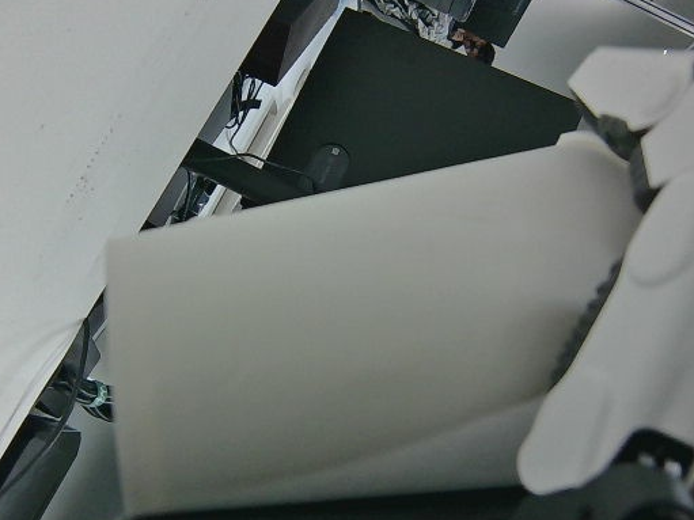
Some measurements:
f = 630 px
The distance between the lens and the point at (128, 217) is 47.2 cm.
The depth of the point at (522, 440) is 10.8 cm.
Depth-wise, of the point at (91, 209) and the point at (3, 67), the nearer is the point at (3, 67).
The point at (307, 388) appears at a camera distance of 10.7 cm.
